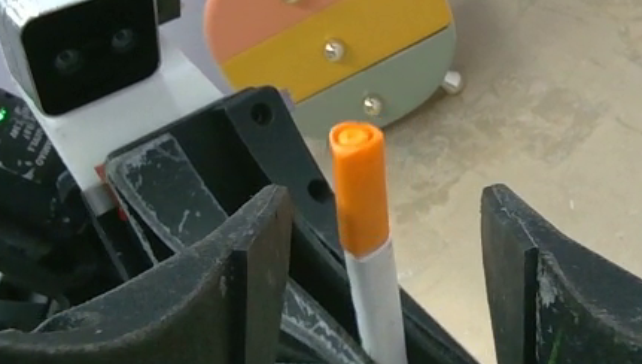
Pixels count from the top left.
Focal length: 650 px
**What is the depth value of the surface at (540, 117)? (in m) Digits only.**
0.602

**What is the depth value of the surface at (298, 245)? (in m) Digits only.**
0.205

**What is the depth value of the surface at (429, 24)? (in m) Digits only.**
0.603

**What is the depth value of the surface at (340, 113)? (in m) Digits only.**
0.673

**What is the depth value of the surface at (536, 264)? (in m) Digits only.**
0.094

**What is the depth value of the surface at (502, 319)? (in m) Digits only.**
0.117

